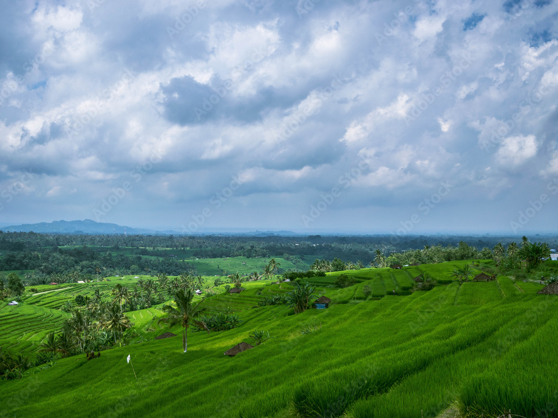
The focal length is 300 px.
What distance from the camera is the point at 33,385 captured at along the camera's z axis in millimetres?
36436

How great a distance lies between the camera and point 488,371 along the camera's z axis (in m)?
7.23

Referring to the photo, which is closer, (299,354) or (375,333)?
(299,354)

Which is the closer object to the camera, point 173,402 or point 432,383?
point 432,383

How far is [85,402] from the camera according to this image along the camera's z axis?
22.5 meters

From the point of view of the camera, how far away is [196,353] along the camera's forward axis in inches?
1504

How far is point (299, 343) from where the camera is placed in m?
24.5

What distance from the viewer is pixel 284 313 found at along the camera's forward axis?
6494cm

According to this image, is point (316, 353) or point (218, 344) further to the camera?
point (218, 344)

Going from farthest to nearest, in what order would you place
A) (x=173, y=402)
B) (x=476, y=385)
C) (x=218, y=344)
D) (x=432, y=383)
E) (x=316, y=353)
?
(x=218, y=344), (x=316, y=353), (x=173, y=402), (x=432, y=383), (x=476, y=385)

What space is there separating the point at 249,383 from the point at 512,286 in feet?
188

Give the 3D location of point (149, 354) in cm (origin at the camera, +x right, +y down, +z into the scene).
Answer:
(-1853, 2072, 4218)

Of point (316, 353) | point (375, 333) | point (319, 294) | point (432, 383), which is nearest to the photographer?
point (432, 383)

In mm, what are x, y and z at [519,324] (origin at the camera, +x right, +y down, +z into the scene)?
(10422, 5046, 13633)

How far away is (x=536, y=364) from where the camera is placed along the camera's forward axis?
8.16m

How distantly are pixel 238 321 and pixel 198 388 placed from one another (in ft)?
170

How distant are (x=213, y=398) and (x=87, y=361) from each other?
4141 centimetres

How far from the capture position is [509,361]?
858 cm

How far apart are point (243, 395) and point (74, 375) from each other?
40087 millimetres

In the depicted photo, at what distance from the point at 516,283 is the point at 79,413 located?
218 feet

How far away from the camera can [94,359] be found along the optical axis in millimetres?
43828

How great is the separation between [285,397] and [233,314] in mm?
64827

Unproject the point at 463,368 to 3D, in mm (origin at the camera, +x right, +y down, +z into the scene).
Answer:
(5131, 4484, 8683)
